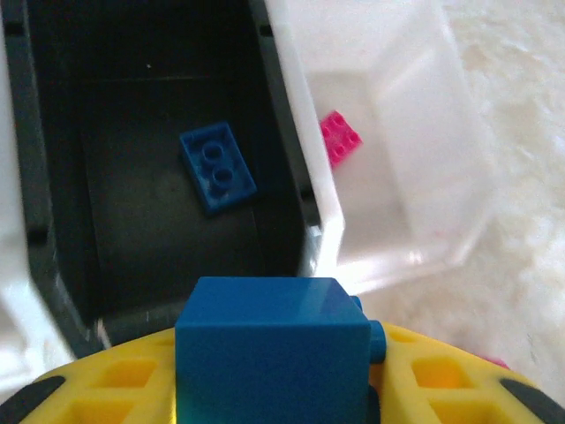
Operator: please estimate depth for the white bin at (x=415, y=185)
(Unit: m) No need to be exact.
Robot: around 0.26 m
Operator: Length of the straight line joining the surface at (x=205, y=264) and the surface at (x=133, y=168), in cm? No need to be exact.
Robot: around 8 cm
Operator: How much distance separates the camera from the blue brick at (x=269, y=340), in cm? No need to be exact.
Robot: around 6 cm
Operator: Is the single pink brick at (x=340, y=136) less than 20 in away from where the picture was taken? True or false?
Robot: true
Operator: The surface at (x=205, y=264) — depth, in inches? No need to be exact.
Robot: around 9 in
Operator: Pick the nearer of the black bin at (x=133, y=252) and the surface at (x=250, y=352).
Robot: the surface at (x=250, y=352)
